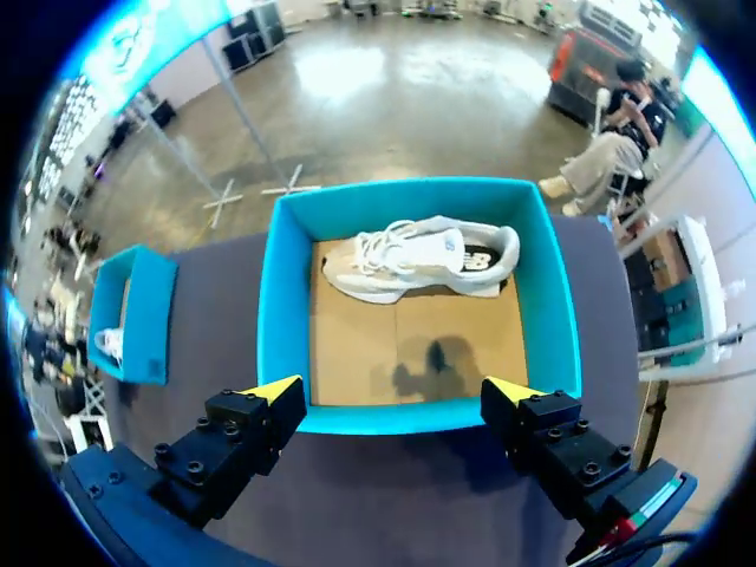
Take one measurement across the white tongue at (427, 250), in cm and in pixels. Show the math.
Real size ≈ 10.2 cm
Edges: (388, 250), (463, 250)
Apparent size = 463 - 388 = 75 px
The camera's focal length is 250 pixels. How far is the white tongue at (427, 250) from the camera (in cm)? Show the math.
Distance = focal length · real size / apparent size = 250 · 10.2 / 75 = 34.0 cm
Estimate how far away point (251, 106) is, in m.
2.004
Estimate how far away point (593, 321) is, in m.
0.368
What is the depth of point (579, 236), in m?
0.423
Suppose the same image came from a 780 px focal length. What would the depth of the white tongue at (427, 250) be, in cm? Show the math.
Distance = focal length · real size / apparent size = 780 · 10.2 / 75 = 106.1 cm
